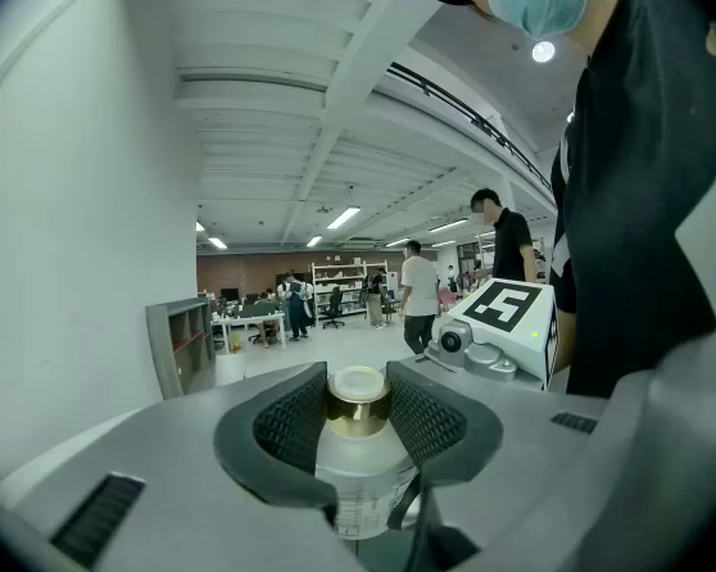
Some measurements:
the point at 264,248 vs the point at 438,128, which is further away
the point at 264,248
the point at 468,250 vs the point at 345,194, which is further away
the point at 468,250
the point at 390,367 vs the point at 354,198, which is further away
the point at 354,198
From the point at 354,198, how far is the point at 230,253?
about 3.81 metres
